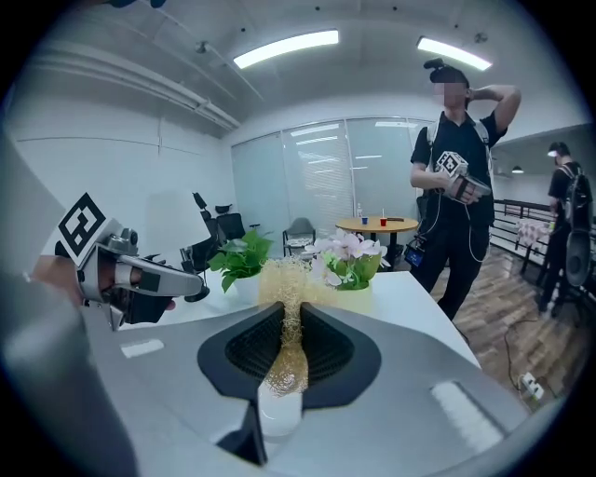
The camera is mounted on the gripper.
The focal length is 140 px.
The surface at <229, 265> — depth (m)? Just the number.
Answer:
0.34
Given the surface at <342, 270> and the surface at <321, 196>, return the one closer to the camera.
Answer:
surface at <342, 270>
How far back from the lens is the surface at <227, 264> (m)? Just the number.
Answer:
0.35
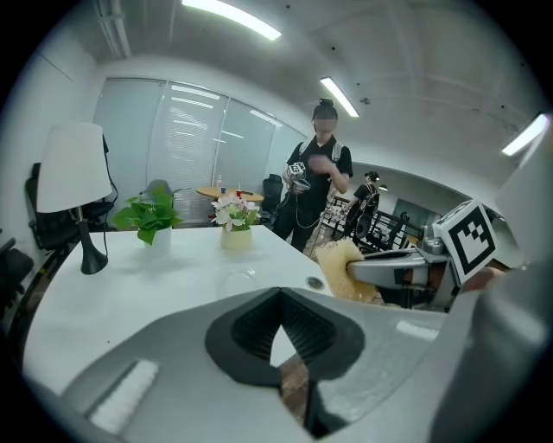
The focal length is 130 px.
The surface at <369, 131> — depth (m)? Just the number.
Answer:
2.41
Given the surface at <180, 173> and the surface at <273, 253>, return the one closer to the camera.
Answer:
surface at <273, 253>
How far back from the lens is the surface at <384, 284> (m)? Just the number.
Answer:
0.12
